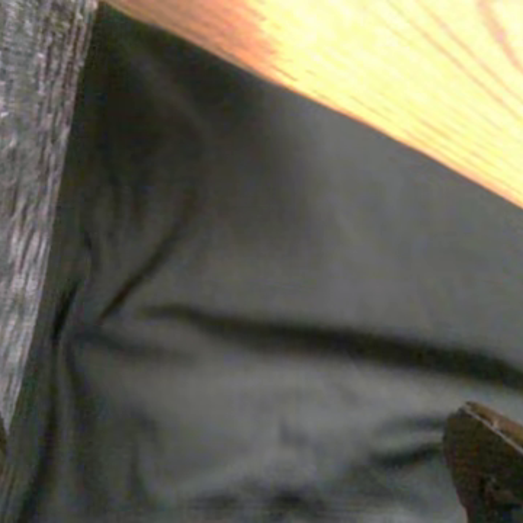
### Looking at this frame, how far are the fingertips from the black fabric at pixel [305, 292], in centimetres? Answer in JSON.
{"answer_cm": 13.7}

